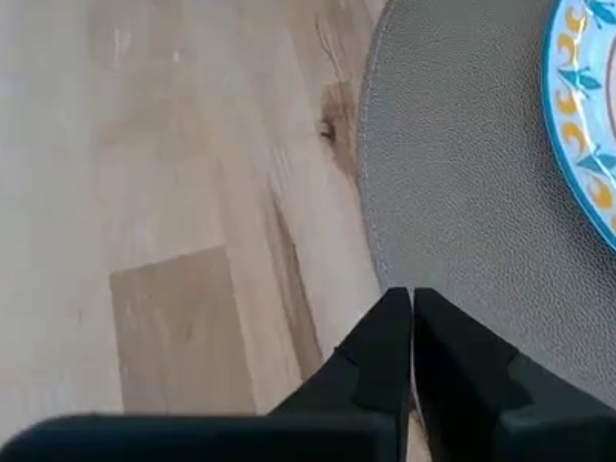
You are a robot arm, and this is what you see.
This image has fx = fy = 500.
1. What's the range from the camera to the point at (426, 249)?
About 17.5 centimetres.
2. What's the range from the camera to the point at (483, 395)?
About 5.9 centimetres.
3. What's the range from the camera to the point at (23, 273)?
About 20.6 centimetres.
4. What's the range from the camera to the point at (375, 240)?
About 18.0 centimetres.
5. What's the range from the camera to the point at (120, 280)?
About 19.8 centimetres.
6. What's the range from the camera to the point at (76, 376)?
About 19.1 centimetres.
